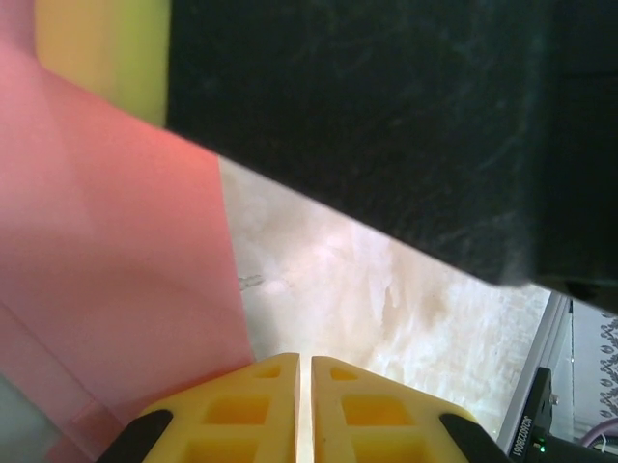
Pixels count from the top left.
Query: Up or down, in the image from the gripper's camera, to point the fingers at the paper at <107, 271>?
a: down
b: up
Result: b
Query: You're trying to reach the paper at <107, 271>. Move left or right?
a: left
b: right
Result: a
